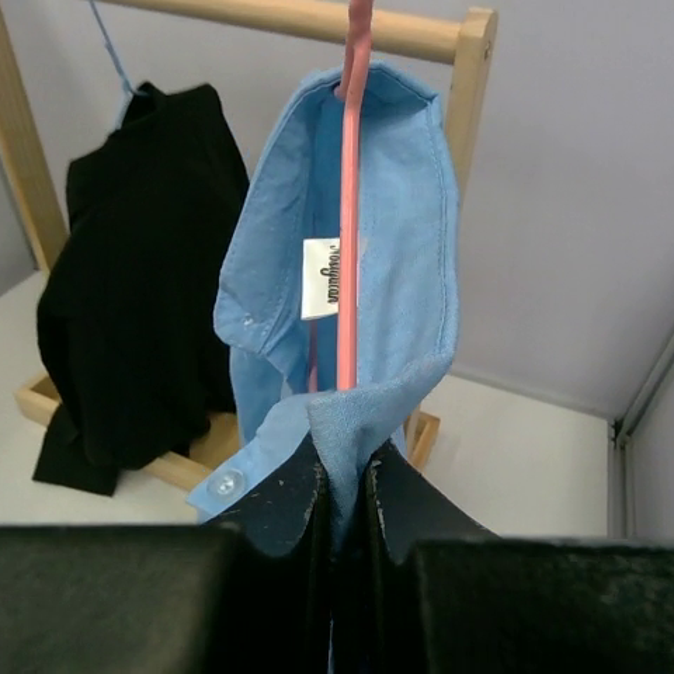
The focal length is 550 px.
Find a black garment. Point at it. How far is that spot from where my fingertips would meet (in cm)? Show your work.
Where the fingertips would meet: pixel (348, 416), depth ≈ 14.9 cm
Black garment: pixel (132, 354), depth ≈ 58.1 cm
Forward = object depth - fingertip depth = 58.1 - 14.9 = 43.2 cm
Right of the fingertips ≈ -23.9 cm
Down from the fingertips ≈ -0.7 cm
Straight-line distance = √(forward² + right² + down²) = √(43.2² + (-23.9)² + (-0.7)²) = 49.4 cm
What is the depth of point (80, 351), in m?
0.515
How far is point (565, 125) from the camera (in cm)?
69.0
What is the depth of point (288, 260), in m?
0.190
